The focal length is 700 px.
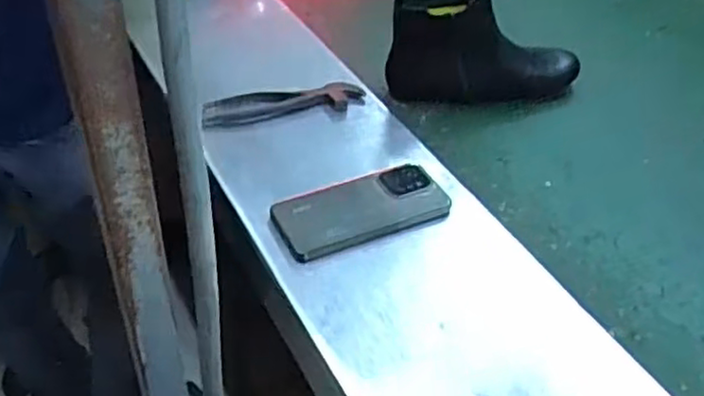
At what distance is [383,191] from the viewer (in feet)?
2.360

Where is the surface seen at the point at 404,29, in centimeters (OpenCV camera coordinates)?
(6.3, -20.3, 84.7)

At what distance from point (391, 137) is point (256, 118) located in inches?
6.40

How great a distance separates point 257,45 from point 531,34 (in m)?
0.442

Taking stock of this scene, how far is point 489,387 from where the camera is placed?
1.853 feet

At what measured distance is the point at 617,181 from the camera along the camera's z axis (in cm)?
81.4

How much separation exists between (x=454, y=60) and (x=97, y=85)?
59.3cm

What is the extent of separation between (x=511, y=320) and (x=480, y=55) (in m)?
0.389

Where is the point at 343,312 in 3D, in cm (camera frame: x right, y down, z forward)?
(-0.7, 10.0, 61.6)

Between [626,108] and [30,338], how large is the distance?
994 millimetres

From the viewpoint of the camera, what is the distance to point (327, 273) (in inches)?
25.80

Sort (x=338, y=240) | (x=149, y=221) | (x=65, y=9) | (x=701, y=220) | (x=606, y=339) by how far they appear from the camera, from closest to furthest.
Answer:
(x=65, y=9), (x=149, y=221), (x=606, y=339), (x=338, y=240), (x=701, y=220)

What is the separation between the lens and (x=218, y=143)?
0.798m

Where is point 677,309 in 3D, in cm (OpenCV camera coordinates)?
(31.3, 10.7, 67.4)

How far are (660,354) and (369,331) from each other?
0.263 m

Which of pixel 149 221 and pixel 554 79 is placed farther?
pixel 554 79

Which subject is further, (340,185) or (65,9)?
(340,185)

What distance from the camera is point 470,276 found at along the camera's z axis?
0.646 metres

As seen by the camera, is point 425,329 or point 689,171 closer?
point 425,329

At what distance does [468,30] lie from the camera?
2.786 ft

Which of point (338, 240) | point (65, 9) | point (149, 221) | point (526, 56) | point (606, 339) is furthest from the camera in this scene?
point (526, 56)

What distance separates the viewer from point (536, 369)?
1.886ft

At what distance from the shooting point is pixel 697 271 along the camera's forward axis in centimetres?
71.0
